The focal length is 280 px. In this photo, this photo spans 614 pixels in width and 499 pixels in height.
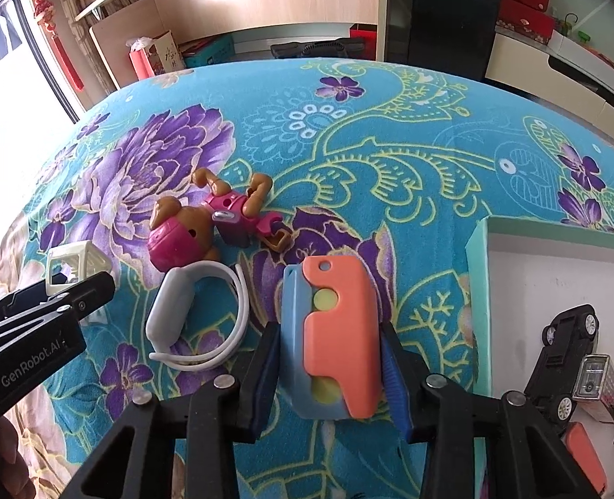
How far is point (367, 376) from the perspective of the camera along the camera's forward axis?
92 mm

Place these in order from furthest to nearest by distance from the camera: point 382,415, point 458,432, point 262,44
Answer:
point 262,44 → point 382,415 → point 458,432

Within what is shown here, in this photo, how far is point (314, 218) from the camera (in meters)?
0.164

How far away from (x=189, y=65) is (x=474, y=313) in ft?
5.153

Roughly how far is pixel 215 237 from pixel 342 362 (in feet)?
0.353

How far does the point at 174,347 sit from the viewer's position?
13.4 cm

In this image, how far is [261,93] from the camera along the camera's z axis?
0.772ft

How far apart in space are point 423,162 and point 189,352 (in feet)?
0.619

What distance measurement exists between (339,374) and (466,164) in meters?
0.165

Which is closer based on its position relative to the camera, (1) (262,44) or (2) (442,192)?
(2) (442,192)

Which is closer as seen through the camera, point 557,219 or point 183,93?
point 557,219

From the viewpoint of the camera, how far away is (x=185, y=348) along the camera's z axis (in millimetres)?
134

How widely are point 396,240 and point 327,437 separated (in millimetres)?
111

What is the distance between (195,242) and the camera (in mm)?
135

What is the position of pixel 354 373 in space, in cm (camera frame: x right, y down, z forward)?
(1.7, 4.5, 9.2)

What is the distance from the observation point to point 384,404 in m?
0.109

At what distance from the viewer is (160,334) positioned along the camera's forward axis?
4.35 inches

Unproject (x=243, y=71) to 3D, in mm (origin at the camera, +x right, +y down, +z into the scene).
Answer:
(-79, -210, 274)

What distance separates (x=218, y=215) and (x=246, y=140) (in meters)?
0.096

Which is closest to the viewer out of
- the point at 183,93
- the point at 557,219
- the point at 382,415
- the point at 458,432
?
the point at 458,432

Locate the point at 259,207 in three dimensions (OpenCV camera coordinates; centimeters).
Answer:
(-2.6, -2.3, 14.8)

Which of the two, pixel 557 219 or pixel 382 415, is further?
pixel 557 219

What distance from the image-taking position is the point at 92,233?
0.603ft
